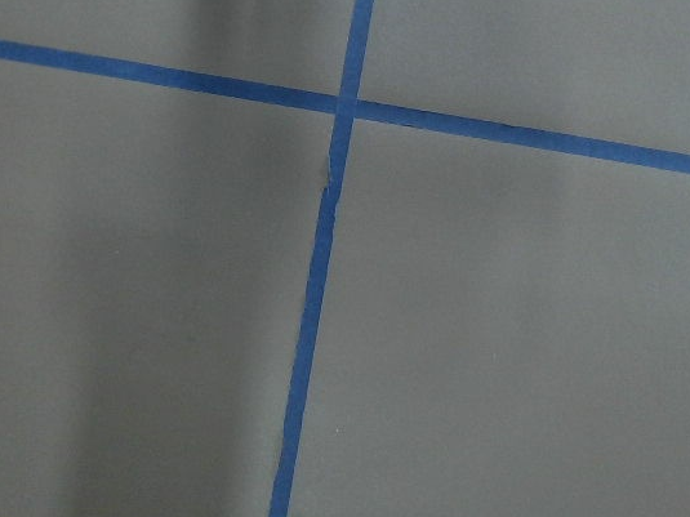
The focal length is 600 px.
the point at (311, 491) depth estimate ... 33.0 cm
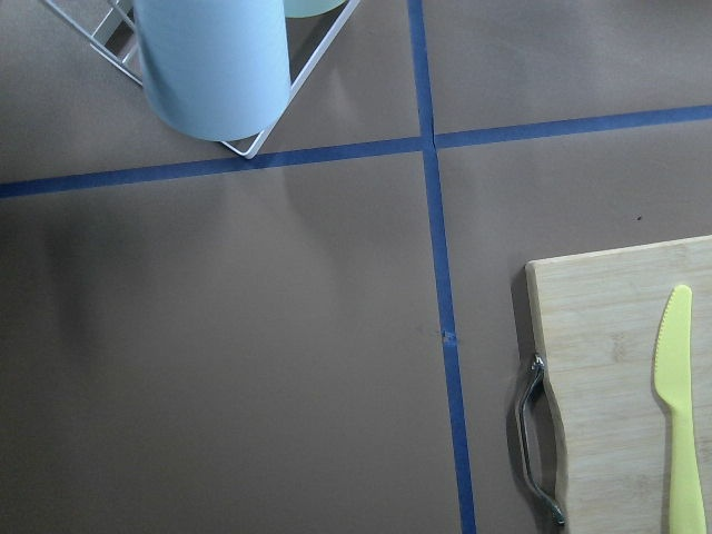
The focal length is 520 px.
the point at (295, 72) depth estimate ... 34.5 cm
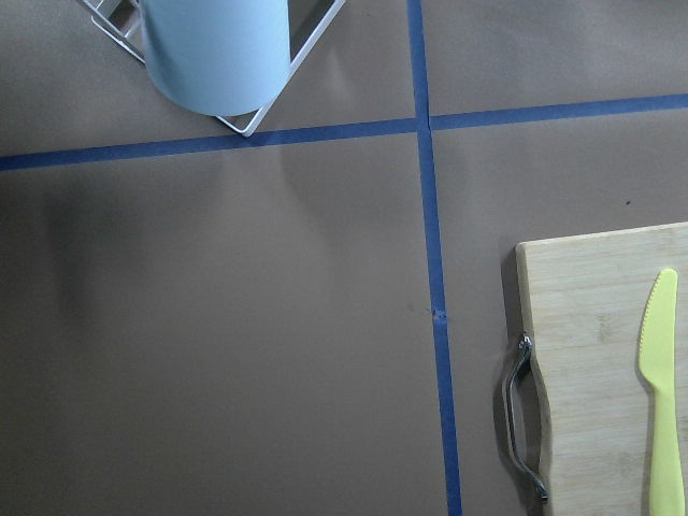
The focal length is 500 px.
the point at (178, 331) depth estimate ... 34.3 cm
